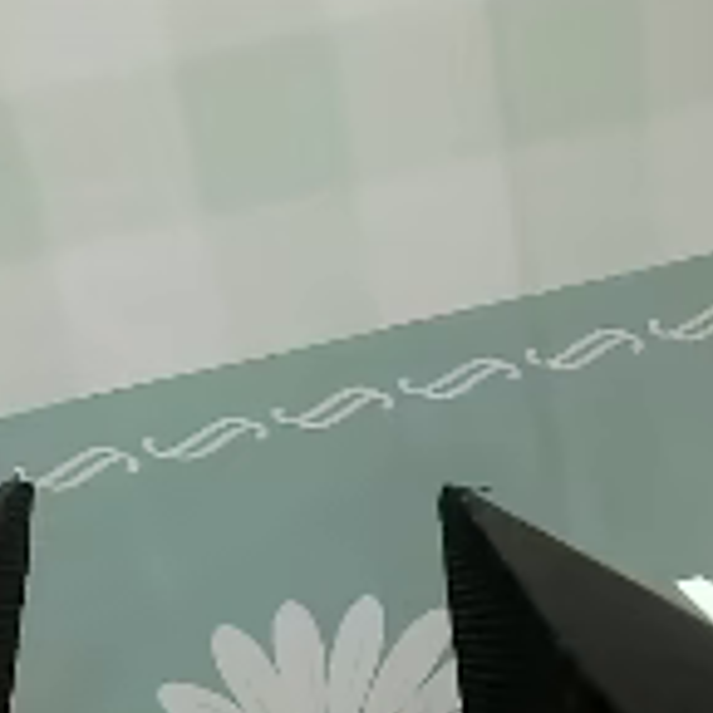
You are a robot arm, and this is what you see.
<question>Give me the range from the camera to the surface at 105,66. Use centimeters.</question>
<answer>27.6 cm</answer>
<question>Give me the range from the camera to the surface at 508,27. Use centimeters.</question>
<answer>29.2 cm</answer>
<question>Give me the range from the camera to the surface at 95,513. Use centimeters.</question>
<answer>30.6 cm</answer>
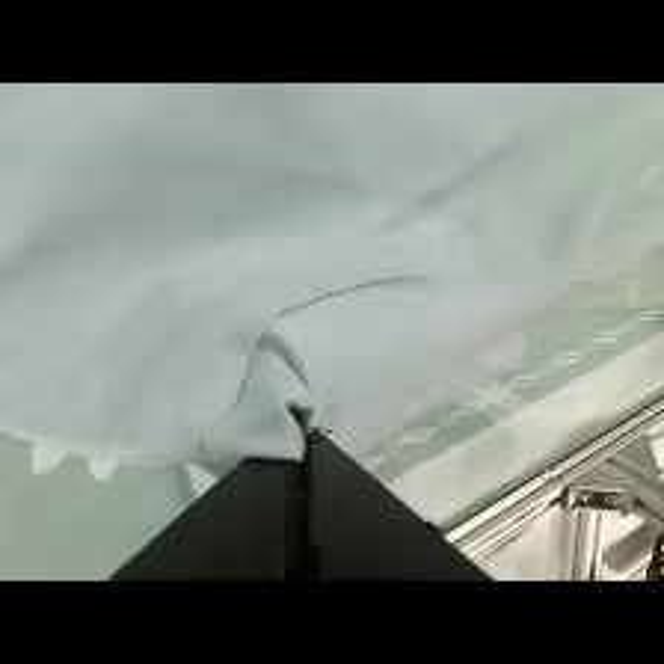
<question>Give me the range from the camera to the surface at 523,374. Use centimeters.</question>
<answer>36.5 cm</answer>
<question>Give me the range from the camera to the surface at 466,452. Use centimeters.</question>
<answer>36.9 cm</answer>
<question>Give me the range from the camera to the surface at 51,526. Use centimeters.</question>
<answer>24.8 cm</answer>
